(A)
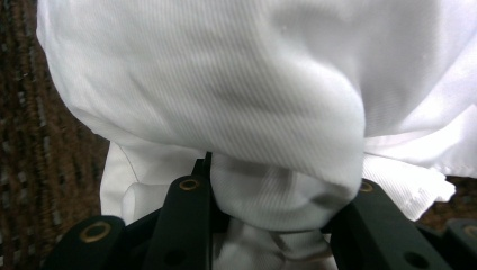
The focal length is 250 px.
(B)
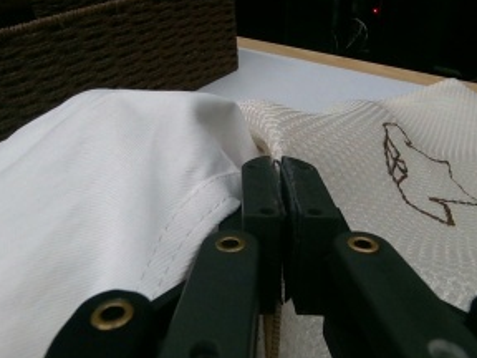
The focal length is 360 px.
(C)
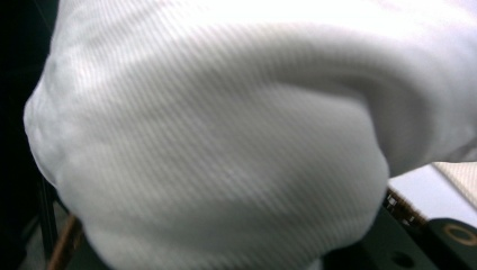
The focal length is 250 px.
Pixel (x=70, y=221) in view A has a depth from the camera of 13 cm.
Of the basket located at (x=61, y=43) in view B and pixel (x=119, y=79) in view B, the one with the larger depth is pixel (x=119, y=79) in view B.
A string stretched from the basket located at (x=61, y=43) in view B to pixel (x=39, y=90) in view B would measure 5 cm.
